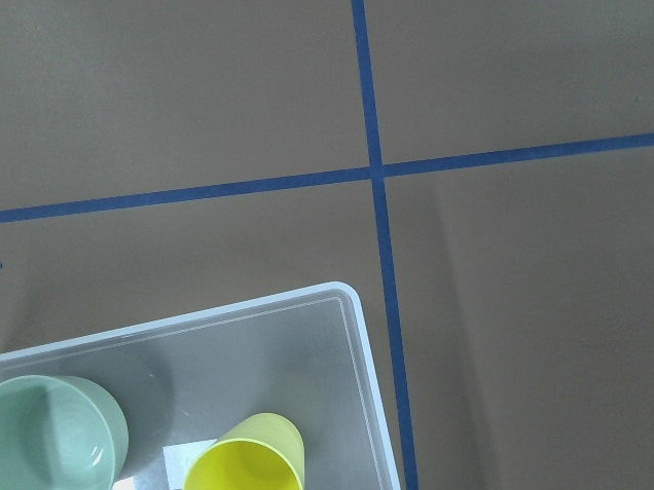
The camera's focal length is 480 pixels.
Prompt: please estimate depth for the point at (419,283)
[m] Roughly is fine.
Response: 0.37 m

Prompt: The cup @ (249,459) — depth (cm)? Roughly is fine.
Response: 36 cm

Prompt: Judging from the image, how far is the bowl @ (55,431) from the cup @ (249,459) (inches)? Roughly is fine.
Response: 6 in

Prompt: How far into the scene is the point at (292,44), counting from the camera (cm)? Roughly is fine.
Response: 38 cm

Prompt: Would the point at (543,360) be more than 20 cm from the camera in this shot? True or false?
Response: true

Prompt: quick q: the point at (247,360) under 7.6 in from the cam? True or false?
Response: false

